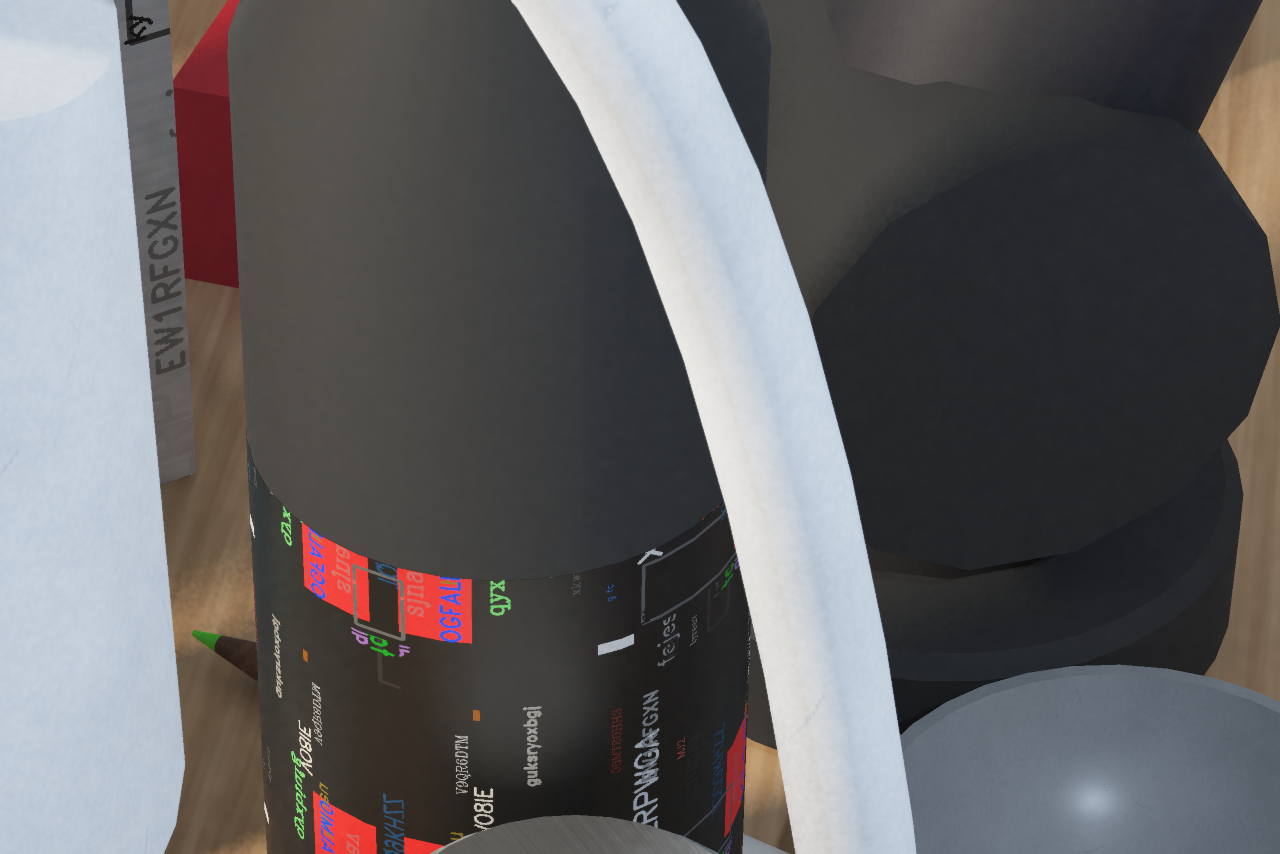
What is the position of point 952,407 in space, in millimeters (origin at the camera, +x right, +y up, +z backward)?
(61, 4, -900)

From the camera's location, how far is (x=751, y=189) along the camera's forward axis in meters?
0.420

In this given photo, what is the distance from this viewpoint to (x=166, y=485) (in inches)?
40.47

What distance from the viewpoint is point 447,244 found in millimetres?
721

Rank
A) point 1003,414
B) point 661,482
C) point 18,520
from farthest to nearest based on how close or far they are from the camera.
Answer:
1. point 1003,414
2. point 661,482
3. point 18,520

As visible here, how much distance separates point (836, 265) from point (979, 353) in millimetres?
37

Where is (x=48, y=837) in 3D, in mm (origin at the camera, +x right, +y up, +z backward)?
(-57, -40, -449)

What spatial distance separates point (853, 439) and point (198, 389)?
212 mm

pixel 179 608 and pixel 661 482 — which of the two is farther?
pixel 179 608

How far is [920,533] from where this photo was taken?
3.012 feet

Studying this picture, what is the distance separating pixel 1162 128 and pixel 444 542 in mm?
202

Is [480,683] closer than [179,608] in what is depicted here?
Yes

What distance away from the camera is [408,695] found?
0.781m

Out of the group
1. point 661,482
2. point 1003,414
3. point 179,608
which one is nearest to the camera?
point 661,482

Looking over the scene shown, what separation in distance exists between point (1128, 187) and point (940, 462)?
0.226 feet

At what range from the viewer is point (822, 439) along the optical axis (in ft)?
1.429

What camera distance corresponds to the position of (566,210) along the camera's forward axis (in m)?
0.718

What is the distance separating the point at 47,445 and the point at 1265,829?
0.533m

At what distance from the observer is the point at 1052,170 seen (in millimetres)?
871

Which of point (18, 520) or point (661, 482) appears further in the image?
point (661, 482)

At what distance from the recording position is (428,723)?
0.783 meters

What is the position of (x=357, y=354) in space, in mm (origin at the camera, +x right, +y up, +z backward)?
(-45, 12, -740)

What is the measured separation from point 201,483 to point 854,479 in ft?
0.612
